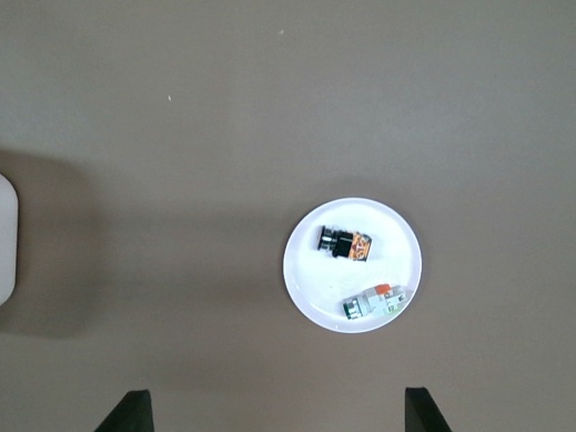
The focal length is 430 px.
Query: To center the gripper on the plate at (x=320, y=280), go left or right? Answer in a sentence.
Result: Relative to the end effector, the plate at (x=320, y=280) falls on the right.
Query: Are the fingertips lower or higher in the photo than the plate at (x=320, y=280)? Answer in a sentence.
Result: In the photo, the fingertips appear lower than the plate at (x=320, y=280).
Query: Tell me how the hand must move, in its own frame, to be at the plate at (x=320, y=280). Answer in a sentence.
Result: Using the gripper's own axes, the move from the fingertips to the plate at (x=320, y=280) is 3.2 centimetres to the right, 3.9 centimetres down and 40.1 centimetres forward.
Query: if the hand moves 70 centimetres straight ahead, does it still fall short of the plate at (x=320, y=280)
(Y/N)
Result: N
